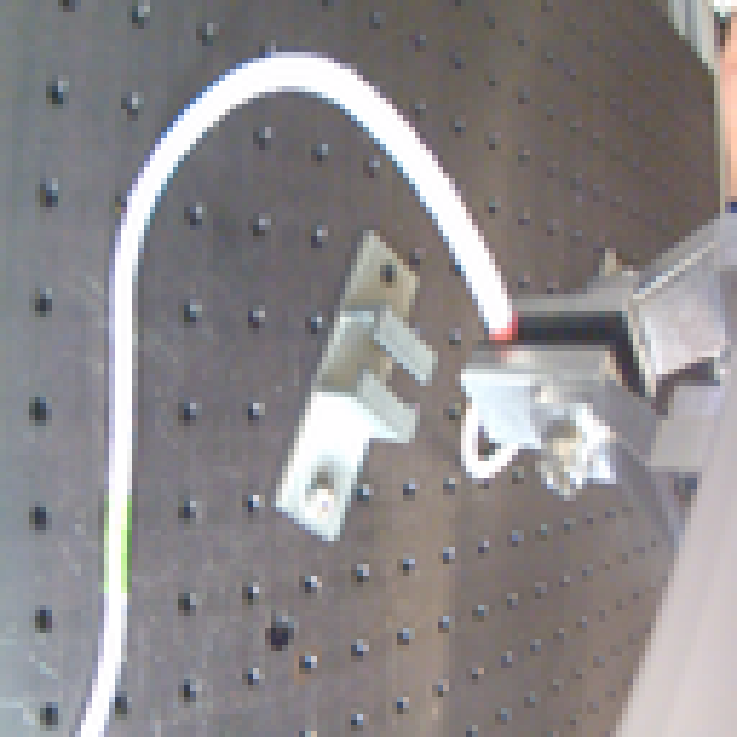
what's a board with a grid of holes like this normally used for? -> mounting parts and fixtures
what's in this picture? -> a white cable arcs over a dark board full of holes, next to a metal bracket and some silvery metal hardware on the right.
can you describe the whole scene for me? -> a dark metal board covered in rows of small holes fills most of the view, with a metal bracket with two prongs mounted near the middle. a white cable with a green band comes up the left side, bends over the top and runs down to metal hardware on the right. a pale, blurry surface cuts across the lower right corner.
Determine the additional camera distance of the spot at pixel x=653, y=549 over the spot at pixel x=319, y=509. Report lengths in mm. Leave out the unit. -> 185
